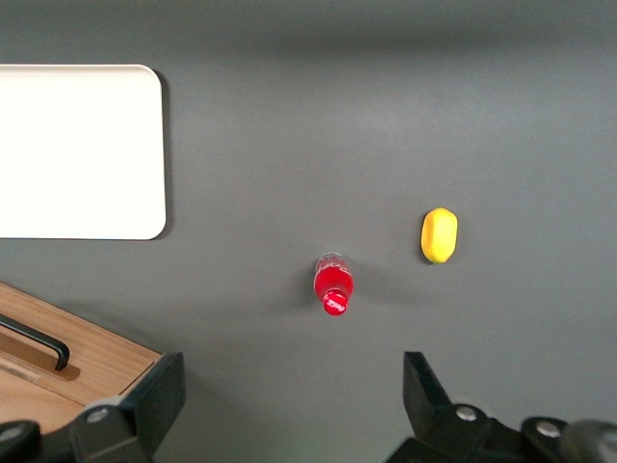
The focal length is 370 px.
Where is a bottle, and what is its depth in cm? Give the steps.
Pixel: (333, 285)
Endpoints: (313, 284), (353, 284)
Apparent size = 353 - 313 = 40 px
Actual size ≈ 4.9 cm
Distance = focal length × actual size / apparent size = 370 × 4.9 / 40 = 45.3 cm
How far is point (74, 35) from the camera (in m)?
0.555
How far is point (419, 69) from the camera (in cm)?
55.9
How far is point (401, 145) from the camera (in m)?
0.572
